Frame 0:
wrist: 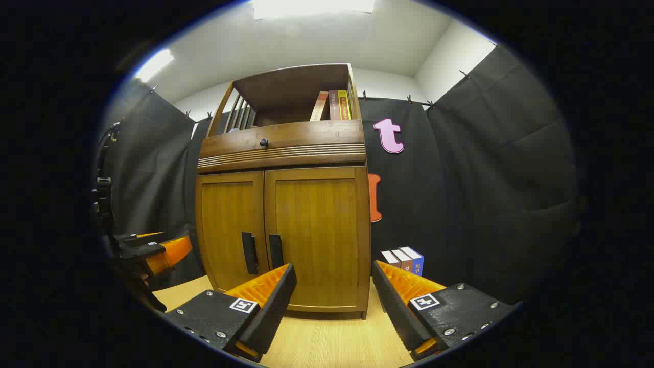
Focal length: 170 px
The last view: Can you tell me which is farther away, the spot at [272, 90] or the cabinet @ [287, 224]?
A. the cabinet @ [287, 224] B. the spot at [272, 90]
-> B.
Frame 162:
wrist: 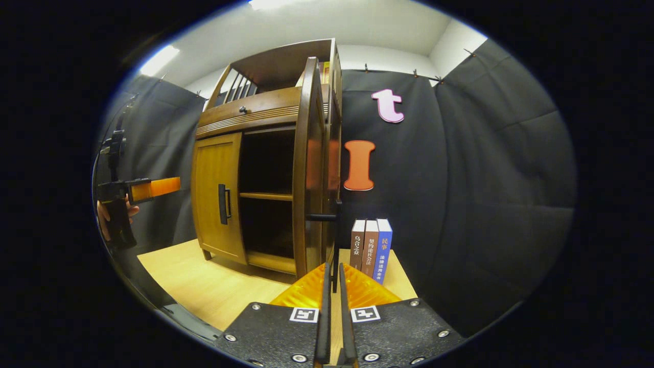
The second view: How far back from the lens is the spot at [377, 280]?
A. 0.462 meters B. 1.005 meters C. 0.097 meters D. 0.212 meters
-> A.
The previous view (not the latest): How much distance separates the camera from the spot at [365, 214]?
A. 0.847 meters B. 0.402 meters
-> B.
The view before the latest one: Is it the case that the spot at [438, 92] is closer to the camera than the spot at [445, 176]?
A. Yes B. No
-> B.
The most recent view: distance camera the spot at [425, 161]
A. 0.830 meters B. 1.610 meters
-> A.
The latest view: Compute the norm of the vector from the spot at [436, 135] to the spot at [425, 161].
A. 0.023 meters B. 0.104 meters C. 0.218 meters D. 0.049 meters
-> C.
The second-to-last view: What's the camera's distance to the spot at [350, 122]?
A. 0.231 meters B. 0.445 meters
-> B.
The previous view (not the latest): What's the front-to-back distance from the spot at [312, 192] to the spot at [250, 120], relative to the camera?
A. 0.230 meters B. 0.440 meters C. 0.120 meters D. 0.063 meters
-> B.
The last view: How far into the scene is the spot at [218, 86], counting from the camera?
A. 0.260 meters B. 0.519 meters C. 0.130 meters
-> B.
